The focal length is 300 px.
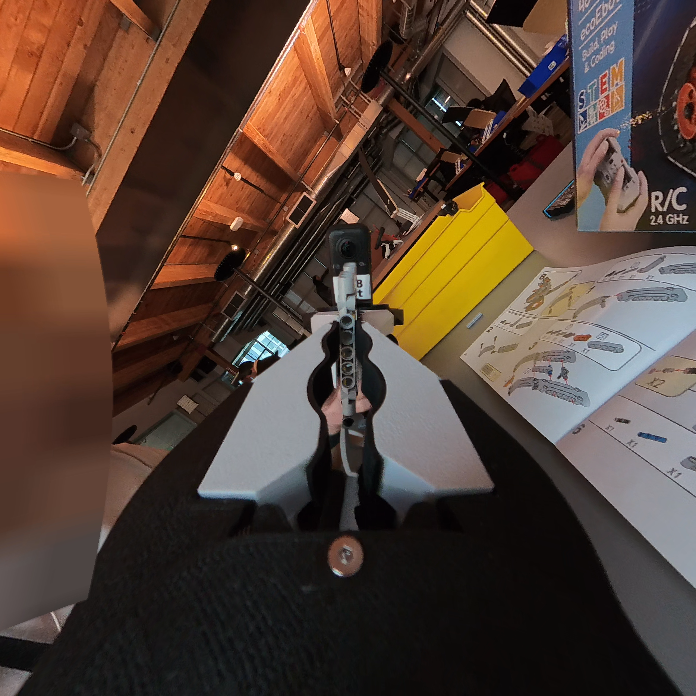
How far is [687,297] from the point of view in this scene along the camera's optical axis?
14.6cm

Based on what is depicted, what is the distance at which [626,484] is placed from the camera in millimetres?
118

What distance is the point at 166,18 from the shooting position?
7.454ft

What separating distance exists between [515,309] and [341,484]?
273 millimetres

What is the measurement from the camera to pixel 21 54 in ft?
6.499

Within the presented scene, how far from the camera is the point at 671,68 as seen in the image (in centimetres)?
13.2

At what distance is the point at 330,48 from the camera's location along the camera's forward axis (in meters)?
4.665

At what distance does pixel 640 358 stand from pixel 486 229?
0.251 meters

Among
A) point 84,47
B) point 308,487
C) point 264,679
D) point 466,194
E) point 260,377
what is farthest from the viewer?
point 84,47

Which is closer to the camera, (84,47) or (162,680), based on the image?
(162,680)

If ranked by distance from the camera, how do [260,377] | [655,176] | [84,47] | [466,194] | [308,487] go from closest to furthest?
1. [308,487]
2. [260,377]
3. [655,176]
4. [466,194]
5. [84,47]

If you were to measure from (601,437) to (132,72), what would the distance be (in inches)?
144.52

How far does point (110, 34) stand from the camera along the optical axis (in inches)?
90.57

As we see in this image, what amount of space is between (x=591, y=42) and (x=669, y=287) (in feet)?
0.508

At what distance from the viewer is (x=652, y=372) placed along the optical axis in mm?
141

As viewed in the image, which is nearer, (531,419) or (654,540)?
(654,540)

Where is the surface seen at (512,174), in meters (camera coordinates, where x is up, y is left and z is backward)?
(1.845, -1.742, -3.152)

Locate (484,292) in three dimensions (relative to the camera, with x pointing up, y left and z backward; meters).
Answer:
(0.073, -0.176, -0.386)

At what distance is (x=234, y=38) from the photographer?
2.304 m

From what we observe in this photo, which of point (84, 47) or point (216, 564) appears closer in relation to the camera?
point (216, 564)

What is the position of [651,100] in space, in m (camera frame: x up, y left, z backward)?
(0.122, -0.150, -0.145)

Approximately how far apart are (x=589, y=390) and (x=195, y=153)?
3321 mm

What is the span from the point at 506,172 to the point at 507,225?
365.0 cm
